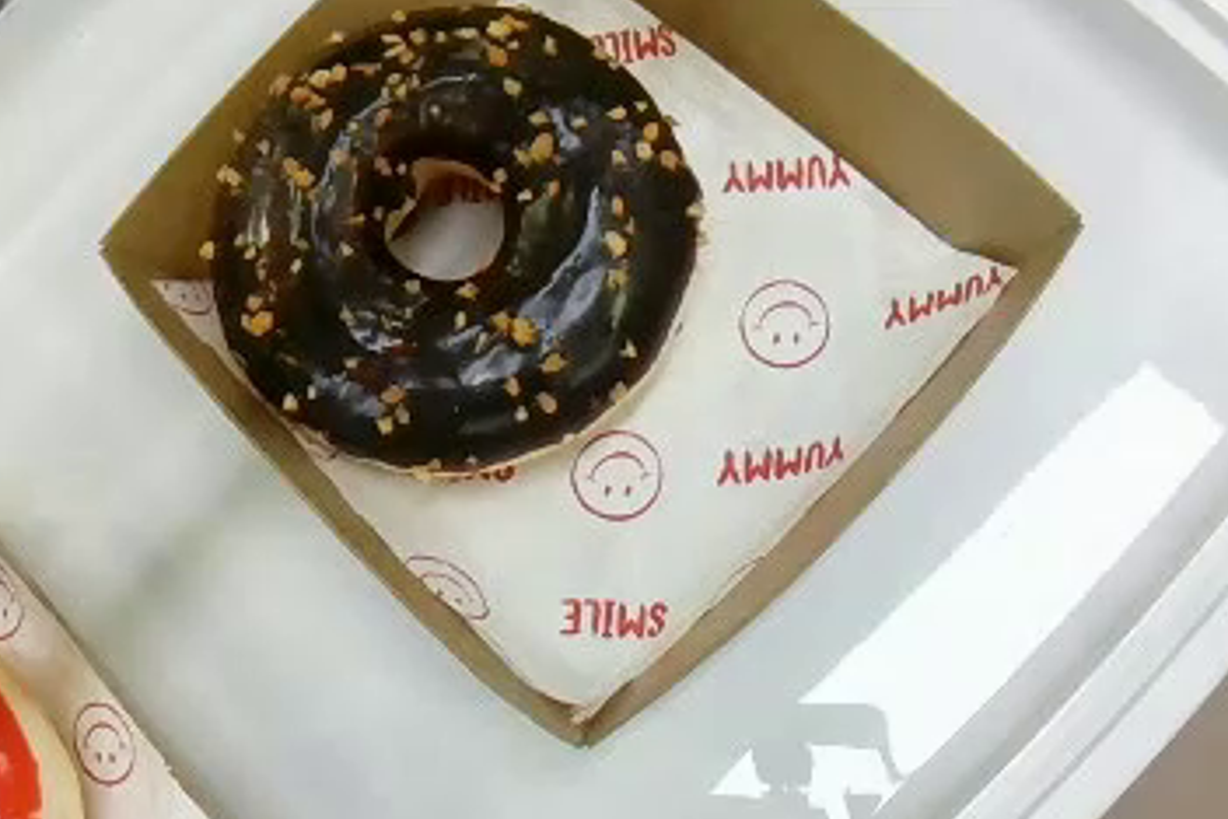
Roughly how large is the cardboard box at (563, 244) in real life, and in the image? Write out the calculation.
Actual size: about 14.5 cm
Edges: (312, 10), (853, 514)
Apparent size = sqrt((853 - 312)^2 + (514 - 10)^2) = 739 px
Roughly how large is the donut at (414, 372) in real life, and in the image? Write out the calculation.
Actual size: about 9.1 cm
Edges: (229, 336), (674, 141)
Apparent size = sqrt((674 - 229)^2 + (336 - 141)^2) = 486 px
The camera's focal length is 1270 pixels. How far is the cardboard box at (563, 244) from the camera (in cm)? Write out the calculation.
Distance from the camera = focal length * actual size / apparent size = 1270 * 14.5 / 739 = 24.9 cm
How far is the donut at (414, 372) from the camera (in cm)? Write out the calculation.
Distance from the camera = focal length * actual size / apparent size = 1270 * 9.1 / 486 = 23.8 cm
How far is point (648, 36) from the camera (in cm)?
25.3
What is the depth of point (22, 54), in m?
0.287
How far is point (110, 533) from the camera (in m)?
0.266
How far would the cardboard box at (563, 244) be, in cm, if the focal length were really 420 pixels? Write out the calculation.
Distance from the camera = focal length * actual size / apparent size = 420 * 14.5 / 739 = 8.2 cm
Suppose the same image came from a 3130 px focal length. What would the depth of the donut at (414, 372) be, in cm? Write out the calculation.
Distance from the camera = focal length * actual size / apparent size = 3130 * 9.1 / 486 = 58.6 cm
